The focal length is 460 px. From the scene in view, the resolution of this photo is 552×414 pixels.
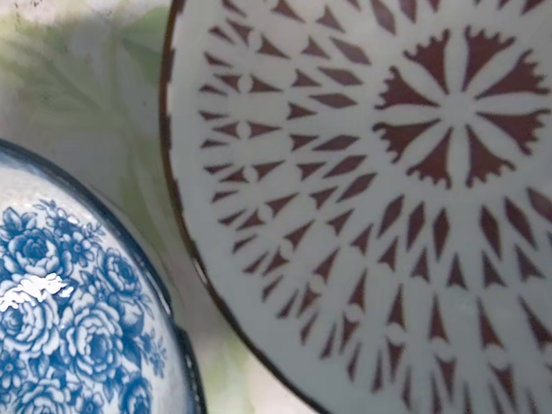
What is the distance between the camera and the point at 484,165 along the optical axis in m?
0.126

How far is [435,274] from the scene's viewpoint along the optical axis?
12.2cm

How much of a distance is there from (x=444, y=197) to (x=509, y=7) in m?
0.041

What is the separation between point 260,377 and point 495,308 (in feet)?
0.221

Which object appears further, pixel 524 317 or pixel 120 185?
pixel 120 185

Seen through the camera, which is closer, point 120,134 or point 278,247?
point 278,247

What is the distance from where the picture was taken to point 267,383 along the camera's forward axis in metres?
0.153

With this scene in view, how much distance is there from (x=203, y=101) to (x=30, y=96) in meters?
0.087

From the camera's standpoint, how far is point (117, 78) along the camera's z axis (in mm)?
140

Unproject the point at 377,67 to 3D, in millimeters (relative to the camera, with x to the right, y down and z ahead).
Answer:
(22, -31, 123)

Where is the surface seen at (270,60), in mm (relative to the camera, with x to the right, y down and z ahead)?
(-2, -31, 108)

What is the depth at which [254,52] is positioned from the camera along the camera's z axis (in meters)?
0.102

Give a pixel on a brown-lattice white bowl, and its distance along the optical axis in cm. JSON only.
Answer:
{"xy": [500, 114], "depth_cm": 12.5}

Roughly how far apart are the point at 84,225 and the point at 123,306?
2.7 cm

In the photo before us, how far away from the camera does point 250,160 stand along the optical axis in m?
0.106

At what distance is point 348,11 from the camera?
0.380ft

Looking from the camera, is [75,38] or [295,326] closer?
[295,326]

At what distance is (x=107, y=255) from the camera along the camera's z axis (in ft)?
0.442
